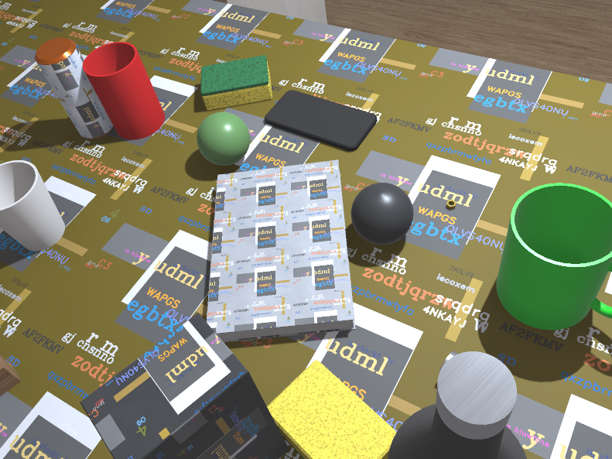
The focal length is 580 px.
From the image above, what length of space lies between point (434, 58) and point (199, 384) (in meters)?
0.612

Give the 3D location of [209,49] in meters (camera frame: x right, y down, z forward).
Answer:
(-0.152, -0.283, 0.917)

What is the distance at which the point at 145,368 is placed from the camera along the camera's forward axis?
1.316 feet

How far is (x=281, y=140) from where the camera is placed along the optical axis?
0.768 meters

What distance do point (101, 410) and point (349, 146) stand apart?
45.3cm

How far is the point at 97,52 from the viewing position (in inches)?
30.14

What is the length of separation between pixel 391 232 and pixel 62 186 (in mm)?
448

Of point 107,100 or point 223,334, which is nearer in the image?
point 223,334

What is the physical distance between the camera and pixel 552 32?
2.233m

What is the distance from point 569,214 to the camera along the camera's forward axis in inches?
21.61

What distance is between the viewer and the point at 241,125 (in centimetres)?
71.7

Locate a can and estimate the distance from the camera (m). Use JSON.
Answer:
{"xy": [73, 87], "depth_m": 0.750}

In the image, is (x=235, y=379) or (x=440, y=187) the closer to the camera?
(x=235, y=379)

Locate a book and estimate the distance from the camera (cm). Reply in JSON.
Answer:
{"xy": [279, 254], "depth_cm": 63.0}

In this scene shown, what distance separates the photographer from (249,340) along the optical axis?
23.41 inches

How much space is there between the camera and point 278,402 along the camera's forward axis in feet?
1.678

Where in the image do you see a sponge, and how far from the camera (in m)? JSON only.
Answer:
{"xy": [236, 83], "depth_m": 0.802}

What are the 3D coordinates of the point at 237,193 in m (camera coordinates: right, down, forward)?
(-0.081, -0.042, 0.692)

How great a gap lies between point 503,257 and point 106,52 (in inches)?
22.28

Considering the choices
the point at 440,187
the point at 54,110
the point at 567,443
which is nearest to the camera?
the point at 567,443

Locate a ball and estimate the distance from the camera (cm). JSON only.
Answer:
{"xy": [223, 138], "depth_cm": 70.3}
